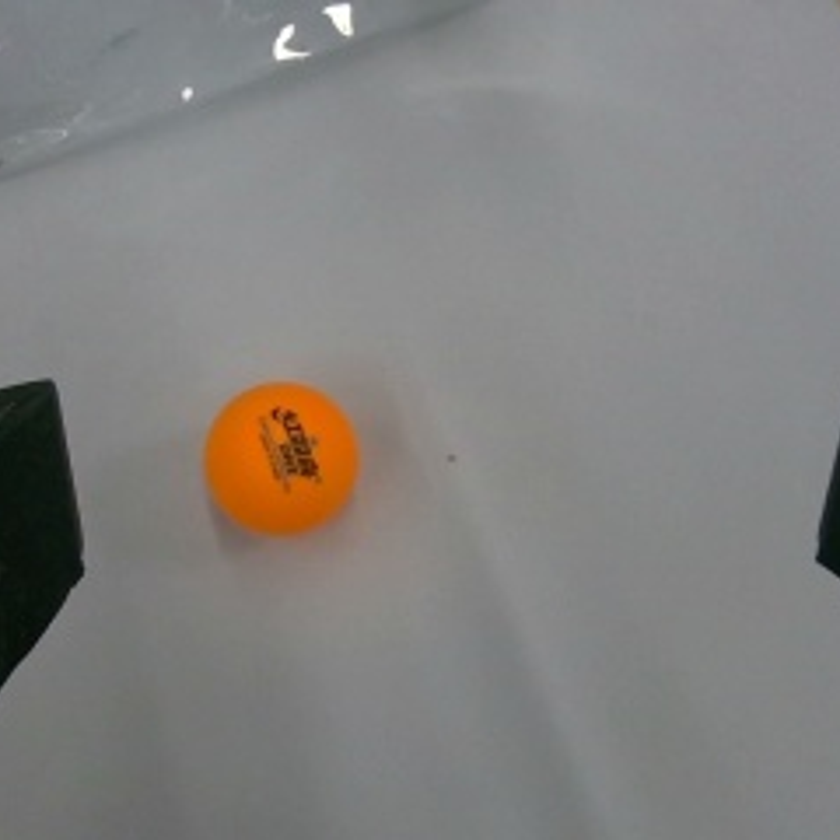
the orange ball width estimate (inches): 1.5
